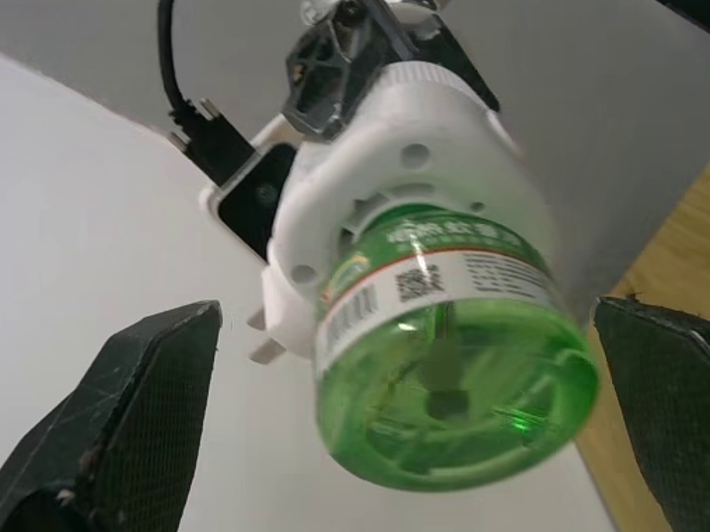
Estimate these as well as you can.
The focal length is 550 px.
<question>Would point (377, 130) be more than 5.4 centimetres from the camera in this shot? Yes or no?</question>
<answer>yes</answer>
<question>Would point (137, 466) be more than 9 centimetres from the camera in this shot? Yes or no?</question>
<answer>no</answer>
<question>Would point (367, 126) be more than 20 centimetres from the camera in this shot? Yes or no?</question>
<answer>no</answer>
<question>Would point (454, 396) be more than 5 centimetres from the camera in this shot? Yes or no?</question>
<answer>yes</answer>
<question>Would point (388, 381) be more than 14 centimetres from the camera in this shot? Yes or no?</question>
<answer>no</answer>
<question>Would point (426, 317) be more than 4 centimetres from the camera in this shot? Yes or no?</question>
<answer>yes</answer>
